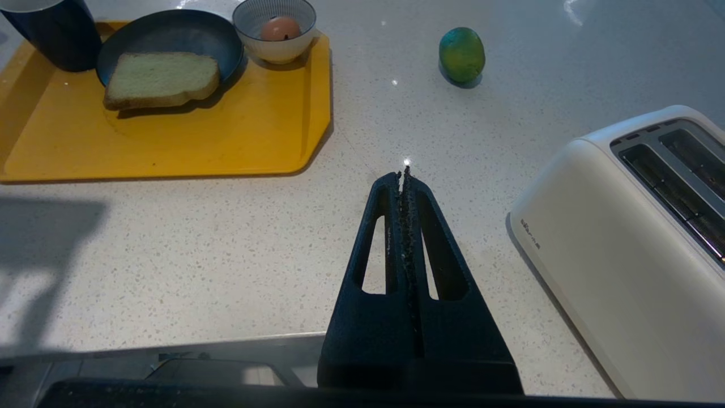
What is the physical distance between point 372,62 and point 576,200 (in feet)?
1.25

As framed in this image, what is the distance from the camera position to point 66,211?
40.7 centimetres

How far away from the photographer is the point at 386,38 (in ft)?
1.96

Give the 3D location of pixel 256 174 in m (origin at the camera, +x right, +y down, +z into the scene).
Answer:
(-0.130, -0.037, 0.441)

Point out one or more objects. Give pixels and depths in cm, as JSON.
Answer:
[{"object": "white toaster", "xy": [634, 238], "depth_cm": 26.9}]

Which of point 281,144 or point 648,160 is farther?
point 281,144

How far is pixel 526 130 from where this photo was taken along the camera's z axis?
1.699 feet

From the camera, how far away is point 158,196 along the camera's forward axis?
16.73 inches

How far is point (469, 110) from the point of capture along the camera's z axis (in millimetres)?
530

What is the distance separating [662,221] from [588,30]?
544 millimetres

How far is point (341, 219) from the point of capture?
0.43 meters

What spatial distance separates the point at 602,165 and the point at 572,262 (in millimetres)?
99

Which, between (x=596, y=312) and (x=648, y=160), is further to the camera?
(x=596, y=312)

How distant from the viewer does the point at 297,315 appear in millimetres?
371

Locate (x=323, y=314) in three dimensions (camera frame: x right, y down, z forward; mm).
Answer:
(-42, 111, 373)

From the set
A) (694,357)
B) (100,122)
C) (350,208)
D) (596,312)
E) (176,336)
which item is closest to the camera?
(694,357)

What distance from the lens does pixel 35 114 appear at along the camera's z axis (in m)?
0.47

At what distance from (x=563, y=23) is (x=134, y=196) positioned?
2.422ft
